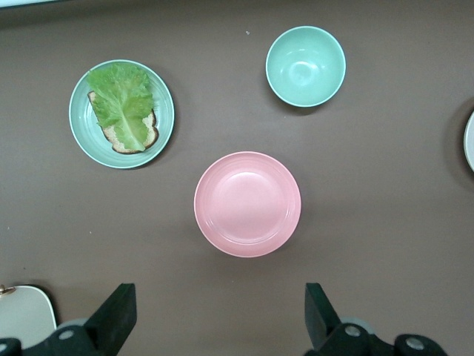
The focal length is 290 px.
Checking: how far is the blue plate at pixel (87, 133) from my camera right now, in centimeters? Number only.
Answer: 54.4
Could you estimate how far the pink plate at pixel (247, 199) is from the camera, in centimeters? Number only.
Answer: 55.3
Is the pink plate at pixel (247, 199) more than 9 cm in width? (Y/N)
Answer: Y
